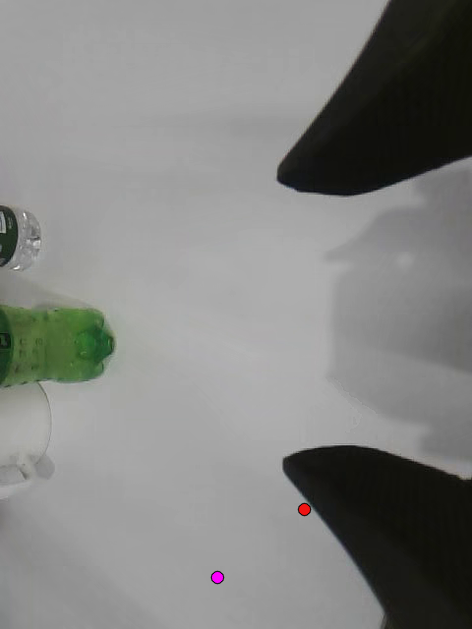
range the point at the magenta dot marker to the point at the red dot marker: 8.6cm
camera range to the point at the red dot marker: 29.3cm
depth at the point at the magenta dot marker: 32.7cm
